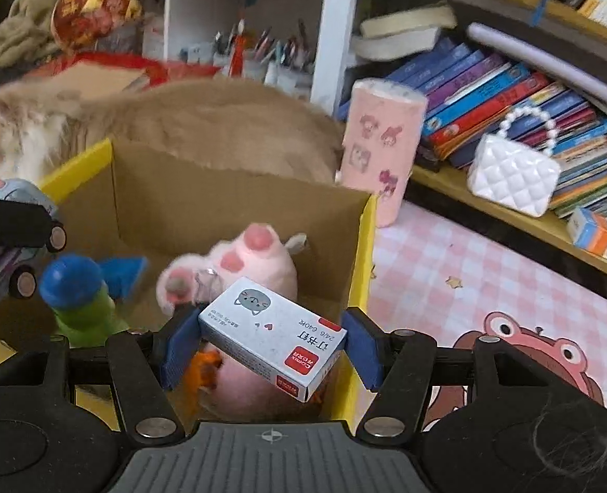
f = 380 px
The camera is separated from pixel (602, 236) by 42.1 centimetres.
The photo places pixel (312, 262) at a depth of 33.0 centimetres.
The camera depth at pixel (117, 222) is 34.6 centimetres.
